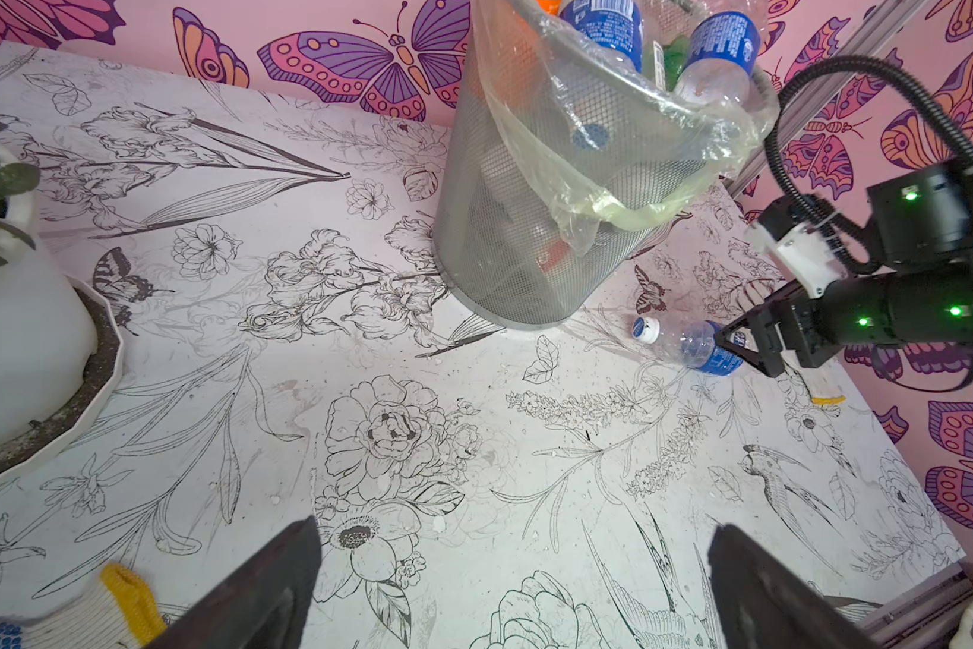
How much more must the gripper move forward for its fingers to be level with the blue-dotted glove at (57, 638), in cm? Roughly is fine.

7

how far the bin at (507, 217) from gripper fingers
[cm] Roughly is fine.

29

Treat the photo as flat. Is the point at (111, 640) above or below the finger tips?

below

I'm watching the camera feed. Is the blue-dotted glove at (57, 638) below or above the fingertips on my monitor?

below

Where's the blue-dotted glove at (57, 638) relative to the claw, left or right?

left

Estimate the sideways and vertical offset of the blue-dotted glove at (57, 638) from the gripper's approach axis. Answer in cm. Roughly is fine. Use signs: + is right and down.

[-27, 18]

